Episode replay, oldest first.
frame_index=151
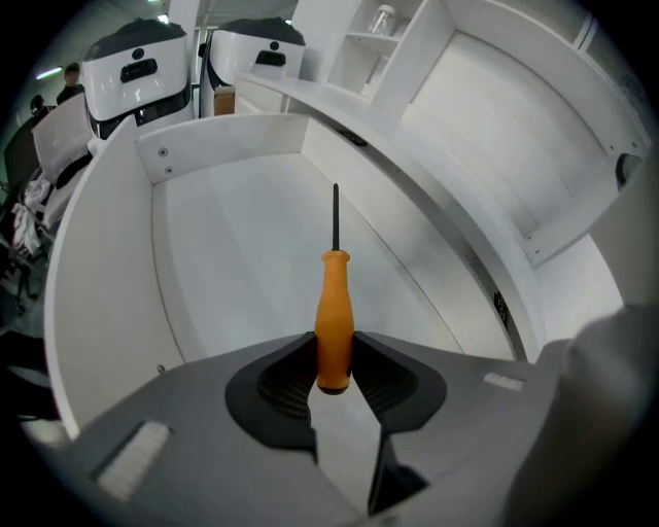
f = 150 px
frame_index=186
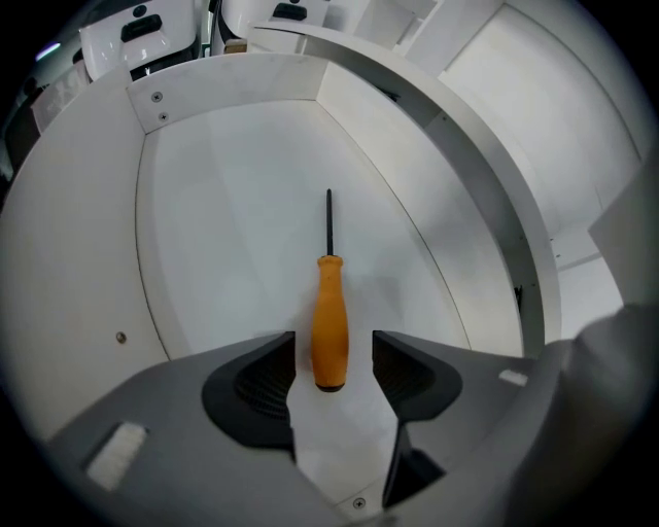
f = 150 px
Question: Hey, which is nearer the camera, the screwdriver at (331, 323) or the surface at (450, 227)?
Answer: The screwdriver at (331, 323)

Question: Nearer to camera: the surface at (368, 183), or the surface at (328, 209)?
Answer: The surface at (328, 209)

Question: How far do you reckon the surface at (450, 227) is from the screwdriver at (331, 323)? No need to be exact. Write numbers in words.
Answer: One hundred sixty-five millimetres

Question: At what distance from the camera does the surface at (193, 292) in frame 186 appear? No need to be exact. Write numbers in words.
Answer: Ninety-five millimetres

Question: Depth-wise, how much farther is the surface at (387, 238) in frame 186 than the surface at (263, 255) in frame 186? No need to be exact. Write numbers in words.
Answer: Forty-four millimetres

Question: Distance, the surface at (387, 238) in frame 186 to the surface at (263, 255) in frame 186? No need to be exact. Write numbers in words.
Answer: One hundred twenty-six millimetres

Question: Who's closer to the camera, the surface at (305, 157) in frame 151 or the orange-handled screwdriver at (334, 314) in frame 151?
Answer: The orange-handled screwdriver at (334, 314) in frame 151

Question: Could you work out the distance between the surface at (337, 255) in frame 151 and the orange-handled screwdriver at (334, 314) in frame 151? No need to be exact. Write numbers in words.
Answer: Thirty-eight millimetres

